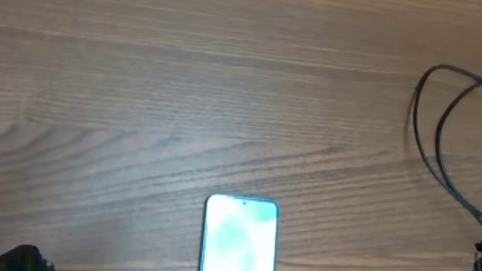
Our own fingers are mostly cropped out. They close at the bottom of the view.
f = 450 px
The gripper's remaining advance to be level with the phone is 0.26 meters.
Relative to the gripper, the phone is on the left.
